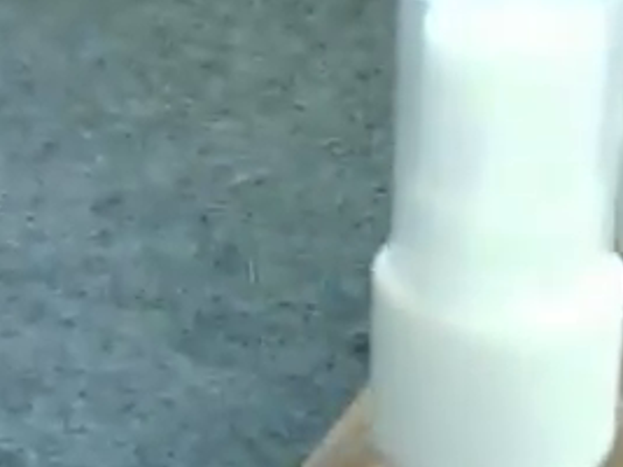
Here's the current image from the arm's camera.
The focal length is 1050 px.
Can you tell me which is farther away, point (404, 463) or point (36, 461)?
point (36, 461)
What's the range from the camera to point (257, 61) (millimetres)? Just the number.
309
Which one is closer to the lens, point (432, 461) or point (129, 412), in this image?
point (432, 461)
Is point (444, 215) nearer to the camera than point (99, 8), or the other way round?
point (444, 215)
